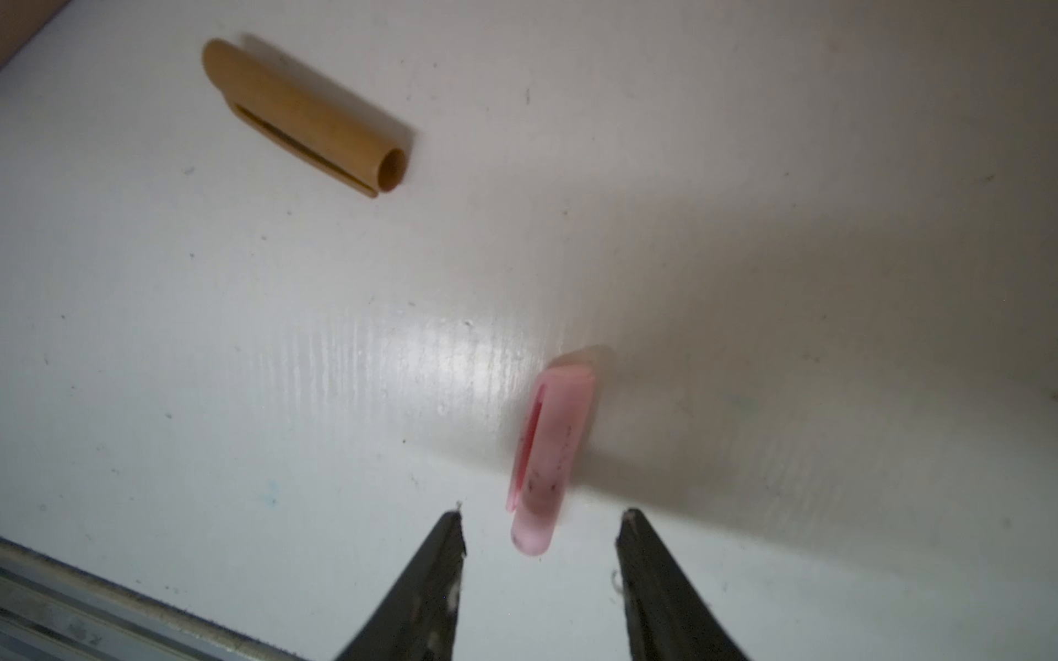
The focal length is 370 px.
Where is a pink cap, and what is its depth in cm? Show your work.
Pixel: (552, 442)
Opposite edges: (525, 554), (575, 352)
Span in pixels = √((575 - 525)² + (554 - 352)²) = 208 px
Physical span ≈ 6.3 cm
Depth = focal length · physical span / span in pixels = 370 · 6.3 / 208 = 11.2 cm
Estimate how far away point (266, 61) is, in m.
0.106
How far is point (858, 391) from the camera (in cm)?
9.8
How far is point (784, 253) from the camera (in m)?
0.094
